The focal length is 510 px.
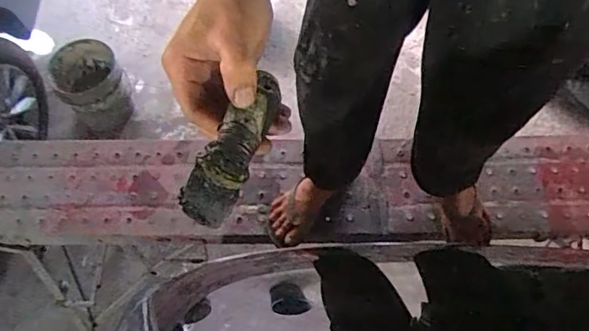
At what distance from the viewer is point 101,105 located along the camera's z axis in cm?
215.2

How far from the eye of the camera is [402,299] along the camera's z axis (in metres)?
1.08

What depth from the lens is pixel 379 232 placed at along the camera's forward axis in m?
1.15

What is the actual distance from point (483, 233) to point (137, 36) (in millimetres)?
2058

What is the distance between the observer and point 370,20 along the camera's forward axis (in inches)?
27.16

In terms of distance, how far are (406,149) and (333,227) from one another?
0.27 meters

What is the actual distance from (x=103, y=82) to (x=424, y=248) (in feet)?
5.29

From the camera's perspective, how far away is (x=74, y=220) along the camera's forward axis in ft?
3.68

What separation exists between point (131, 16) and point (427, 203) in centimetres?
208.7

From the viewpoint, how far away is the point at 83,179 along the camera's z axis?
1.19 m

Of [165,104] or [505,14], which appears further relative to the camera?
[165,104]

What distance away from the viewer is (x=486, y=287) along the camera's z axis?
112.3 centimetres

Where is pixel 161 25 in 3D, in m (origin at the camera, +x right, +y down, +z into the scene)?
(-0.691, -0.725, 2.635)

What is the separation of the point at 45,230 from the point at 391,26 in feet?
2.83

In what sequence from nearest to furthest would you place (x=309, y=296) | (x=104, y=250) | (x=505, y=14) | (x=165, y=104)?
(x=505, y=14) → (x=309, y=296) → (x=104, y=250) → (x=165, y=104)

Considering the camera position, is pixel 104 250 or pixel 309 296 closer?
pixel 309 296

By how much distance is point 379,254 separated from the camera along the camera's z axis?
111.9 cm

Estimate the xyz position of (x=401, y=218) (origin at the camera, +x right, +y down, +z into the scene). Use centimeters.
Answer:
(24.1, 12.1, 116.5)

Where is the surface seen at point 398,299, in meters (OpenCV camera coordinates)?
(0.218, 0.283, 1.083)

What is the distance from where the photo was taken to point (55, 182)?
3.879 ft

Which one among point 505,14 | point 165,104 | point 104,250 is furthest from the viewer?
point 165,104

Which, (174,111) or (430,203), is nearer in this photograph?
(430,203)

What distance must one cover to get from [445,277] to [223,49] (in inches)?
35.84
